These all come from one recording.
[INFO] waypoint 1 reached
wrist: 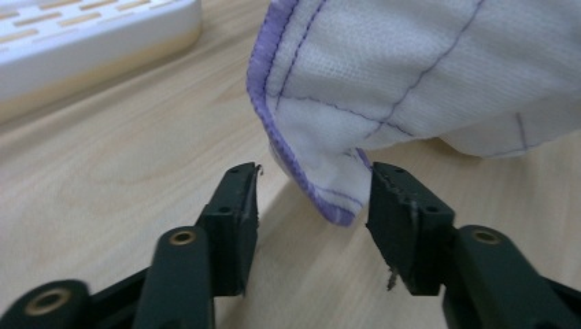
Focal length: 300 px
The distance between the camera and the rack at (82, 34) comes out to 13 cm.
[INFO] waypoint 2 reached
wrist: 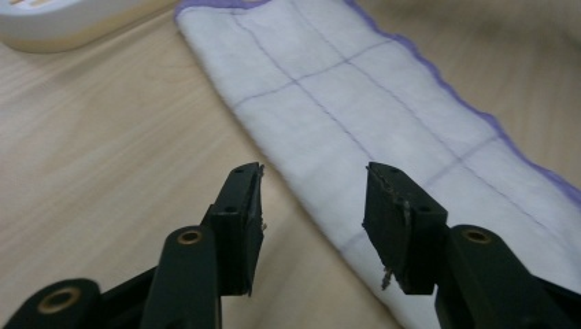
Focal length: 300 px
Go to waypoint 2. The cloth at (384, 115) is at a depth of 19 cm.
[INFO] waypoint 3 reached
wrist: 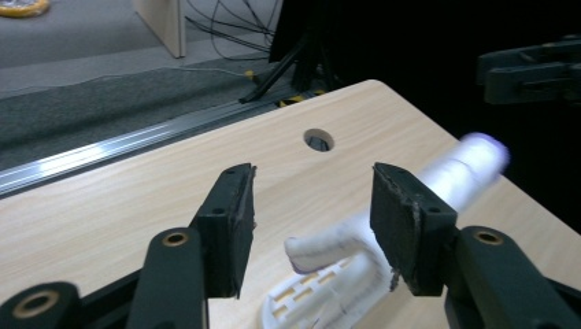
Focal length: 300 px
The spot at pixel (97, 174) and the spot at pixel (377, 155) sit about 38 cm from each other.
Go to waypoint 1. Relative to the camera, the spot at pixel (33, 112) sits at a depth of 13 cm.
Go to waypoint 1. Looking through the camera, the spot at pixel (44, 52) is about 12 cm away.
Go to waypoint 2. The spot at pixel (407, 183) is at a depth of 9 cm.
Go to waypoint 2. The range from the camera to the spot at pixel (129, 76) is 18 cm.
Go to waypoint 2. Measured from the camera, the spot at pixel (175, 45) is 20 cm away.
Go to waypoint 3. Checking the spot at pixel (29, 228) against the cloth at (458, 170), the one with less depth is the cloth at (458, 170).
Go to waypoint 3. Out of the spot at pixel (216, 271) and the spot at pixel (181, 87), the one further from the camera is the spot at pixel (181, 87).
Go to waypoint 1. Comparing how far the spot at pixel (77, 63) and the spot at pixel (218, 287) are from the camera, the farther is the spot at pixel (77, 63).
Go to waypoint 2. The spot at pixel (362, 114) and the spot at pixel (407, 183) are 10 cm apart.
